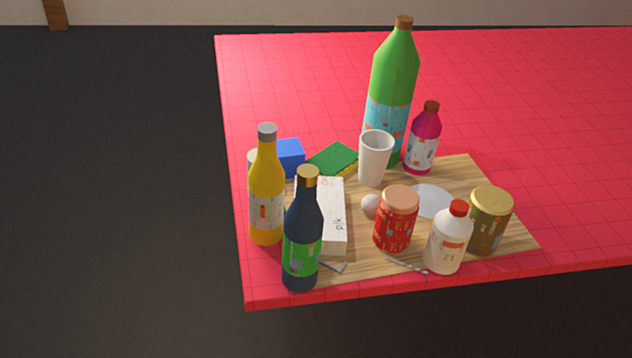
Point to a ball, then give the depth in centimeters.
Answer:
[370, 204], 95.4 centimeters

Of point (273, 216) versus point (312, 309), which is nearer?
point (273, 216)

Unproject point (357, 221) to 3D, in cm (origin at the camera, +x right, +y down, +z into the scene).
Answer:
(7.7, 7.8, 96.6)

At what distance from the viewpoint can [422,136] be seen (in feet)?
3.33

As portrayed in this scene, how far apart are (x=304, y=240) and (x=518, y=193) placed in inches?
21.10

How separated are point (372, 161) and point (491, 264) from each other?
0.926ft

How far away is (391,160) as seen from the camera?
1078 mm

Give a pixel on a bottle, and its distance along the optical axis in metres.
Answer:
[266,189], 0.820 metres

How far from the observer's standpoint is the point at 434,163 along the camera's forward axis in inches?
43.86

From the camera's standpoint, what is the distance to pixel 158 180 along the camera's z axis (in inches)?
87.42

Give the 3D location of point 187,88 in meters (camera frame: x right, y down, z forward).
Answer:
(-0.692, -0.488, 2.792)

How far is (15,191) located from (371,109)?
173.1cm

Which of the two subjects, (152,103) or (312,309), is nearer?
(312,309)

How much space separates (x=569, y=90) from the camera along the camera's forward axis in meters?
1.41

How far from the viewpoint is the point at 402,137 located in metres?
1.06

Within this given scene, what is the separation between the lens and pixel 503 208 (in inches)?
33.72

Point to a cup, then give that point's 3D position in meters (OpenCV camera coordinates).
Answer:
(374, 157), at (0.110, -0.040, 0.983)

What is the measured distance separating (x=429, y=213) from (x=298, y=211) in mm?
354

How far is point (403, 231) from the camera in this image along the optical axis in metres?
0.87

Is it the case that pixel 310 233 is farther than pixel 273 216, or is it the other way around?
pixel 273 216

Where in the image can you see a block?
(290, 155)
